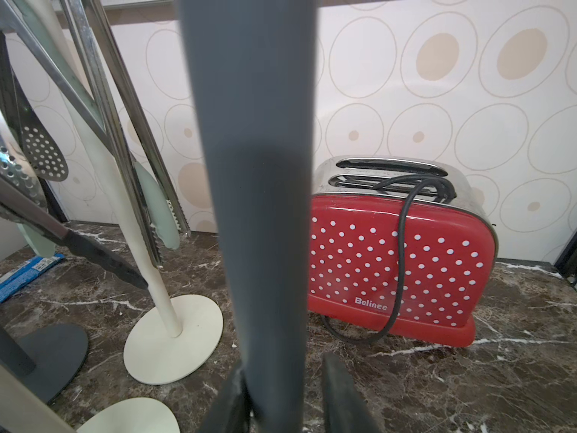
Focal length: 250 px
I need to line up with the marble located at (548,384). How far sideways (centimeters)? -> right 31.9 centimeters
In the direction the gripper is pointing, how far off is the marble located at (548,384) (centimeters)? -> about 13.6 centimeters
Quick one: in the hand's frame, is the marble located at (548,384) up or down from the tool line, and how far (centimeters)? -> down 21.4 centimeters
